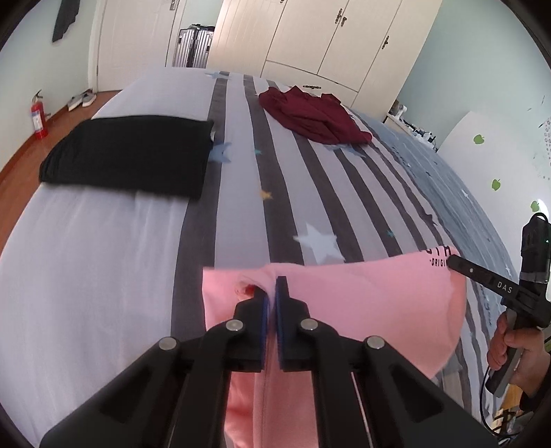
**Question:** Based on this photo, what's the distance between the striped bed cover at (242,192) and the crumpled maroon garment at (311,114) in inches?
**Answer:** 13.1

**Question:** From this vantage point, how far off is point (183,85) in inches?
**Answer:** 20.1

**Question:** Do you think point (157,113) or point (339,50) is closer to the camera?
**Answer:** point (157,113)

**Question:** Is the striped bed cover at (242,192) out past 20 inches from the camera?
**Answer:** No.

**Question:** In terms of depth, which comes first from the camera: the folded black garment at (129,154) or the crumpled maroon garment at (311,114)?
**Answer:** folded black garment

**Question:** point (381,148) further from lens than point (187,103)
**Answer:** Yes.

